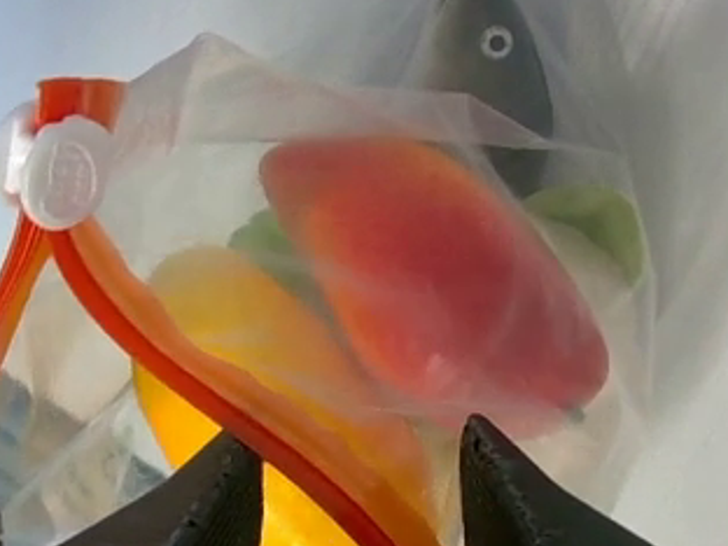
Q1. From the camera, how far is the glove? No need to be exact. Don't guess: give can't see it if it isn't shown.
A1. can't see it

